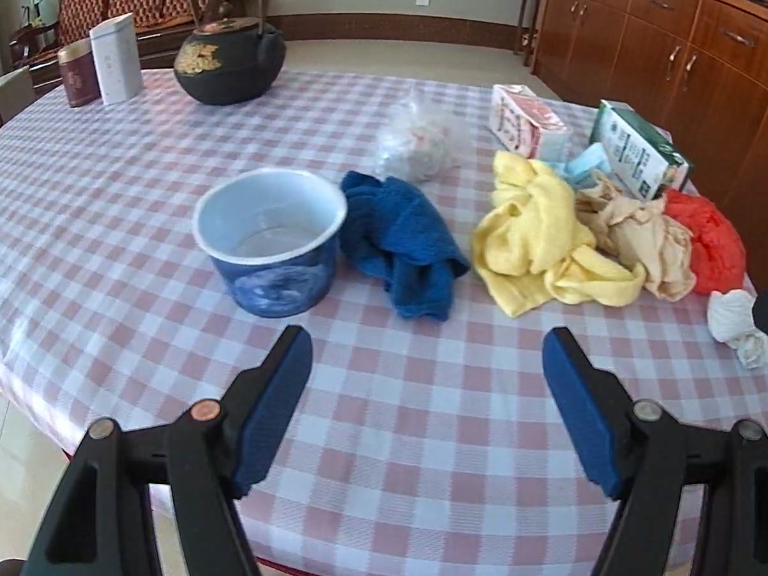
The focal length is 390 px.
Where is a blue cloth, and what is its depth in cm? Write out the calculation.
Location: (393, 235)
Edges: (367, 274), (436, 210)
Span in the image = sqrt((436 - 367)^2 + (274 - 210)^2) = 94 px
Actual span ≈ 5.3 cm
Distance from the camera = focal length * actual span / span in the image = 390 * 5.3 / 94 = 22.0 cm
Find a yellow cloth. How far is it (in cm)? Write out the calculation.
Location: (535, 252)
Edges: (491, 295), (576, 217)
Span in the image = sqrt((576 - 491)^2 + (295 - 217)^2) = 115 px
Actual span ≈ 6.8 cm
Distance from the camera = focal length * actual span / span in the image = 390 * 6.8 / 115 = 23.1 cm
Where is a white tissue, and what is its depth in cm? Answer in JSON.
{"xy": [730, 313], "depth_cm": 18.8}
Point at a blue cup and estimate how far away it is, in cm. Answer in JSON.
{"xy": [269, 226], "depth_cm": 24.3}
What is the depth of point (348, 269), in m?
0.236
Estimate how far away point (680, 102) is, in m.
1.005
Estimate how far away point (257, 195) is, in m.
0.229
